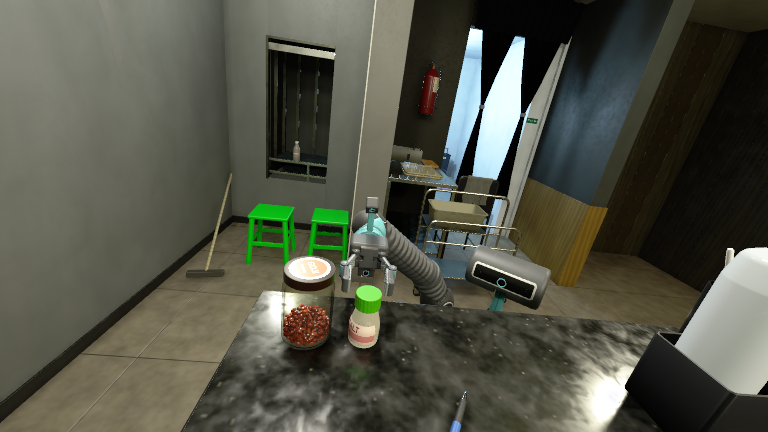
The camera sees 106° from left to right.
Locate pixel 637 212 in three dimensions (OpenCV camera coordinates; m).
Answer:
(3.370, -0.047, 3.887)

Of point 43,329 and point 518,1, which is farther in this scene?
point 518,1

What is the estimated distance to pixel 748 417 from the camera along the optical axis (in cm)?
32.6

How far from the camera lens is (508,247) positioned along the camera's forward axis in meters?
3.777

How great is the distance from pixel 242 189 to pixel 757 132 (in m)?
5.435

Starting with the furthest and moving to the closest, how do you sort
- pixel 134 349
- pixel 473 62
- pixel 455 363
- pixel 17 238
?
pixel 473 62, pixel 134 349, pixel 17 238, pixel 455 363

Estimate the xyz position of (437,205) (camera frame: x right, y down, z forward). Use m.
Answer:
(0.461, -0.090, 2.518)

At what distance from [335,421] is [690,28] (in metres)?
4.901

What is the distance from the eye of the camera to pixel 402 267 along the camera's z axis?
742 millimetres

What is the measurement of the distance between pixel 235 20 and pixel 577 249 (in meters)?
3.885

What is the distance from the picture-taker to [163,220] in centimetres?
215.0

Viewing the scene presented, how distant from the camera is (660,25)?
224.2 cm

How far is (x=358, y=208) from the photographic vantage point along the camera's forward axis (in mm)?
2327

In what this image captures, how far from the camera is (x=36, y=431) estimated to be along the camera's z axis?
1227 mm

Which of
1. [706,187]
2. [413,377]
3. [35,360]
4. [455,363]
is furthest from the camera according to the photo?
[706,187]

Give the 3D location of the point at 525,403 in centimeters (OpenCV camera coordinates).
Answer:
(18.7, 24.8, 38.6)

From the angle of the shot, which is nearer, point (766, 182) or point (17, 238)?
point (17, 238)

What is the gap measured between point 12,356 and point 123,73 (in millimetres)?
1476

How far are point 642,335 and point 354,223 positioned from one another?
1.995 feet

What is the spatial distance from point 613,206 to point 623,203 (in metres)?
0.129

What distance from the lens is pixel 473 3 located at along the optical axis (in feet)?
10.244

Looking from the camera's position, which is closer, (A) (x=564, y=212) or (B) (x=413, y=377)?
(B) (x=413, y=377)

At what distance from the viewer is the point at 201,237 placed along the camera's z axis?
2710 millimetres
